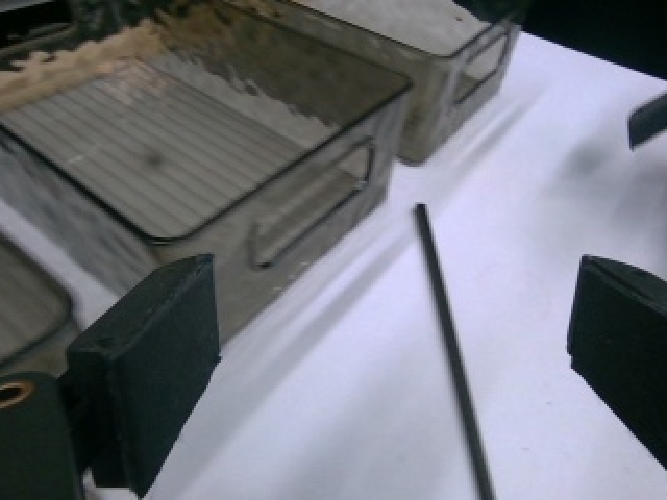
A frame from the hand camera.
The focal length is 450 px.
Which object has the greater depth, the spot at pixel 209,411 or the black chopstick at 451,334?
Answer: the black chopstick at 451,334
For this image, determine the depth of the spot at pixel 322,459.
Answer: 17.4 centimeters
Given the spot at pixel 219,121 and the spot at pixel 513,369, return the one farther from the camera.
Answer: the spot at pixel 219,121
How far is the spot at pixel 322,459 to the black chopstick at 451,334?
Answer: 8.4 centimeters
Assess if the spot at pixel 30,336 is at a larger distance from the camera than the spot at pixel 59,367. Yes or no?
Answer: yes
Tell me how far into the scene the spot at pixel 232,315 sits, measured from the camera.
Answer: 19.4 centimeters
Estimate the true distance between the spot at pixel 59,367 and the spot at pixel 30,336.
Answer: 10.8 centimeters
